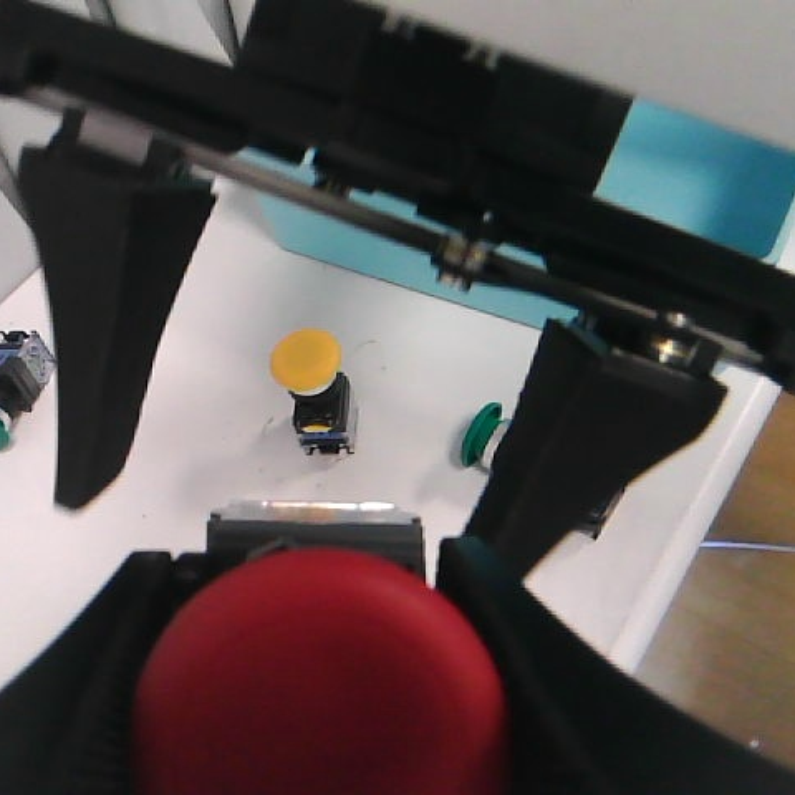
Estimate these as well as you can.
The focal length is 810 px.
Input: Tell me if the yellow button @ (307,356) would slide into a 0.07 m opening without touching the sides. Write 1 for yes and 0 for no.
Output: 1
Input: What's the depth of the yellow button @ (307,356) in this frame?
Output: About 16.1 in.
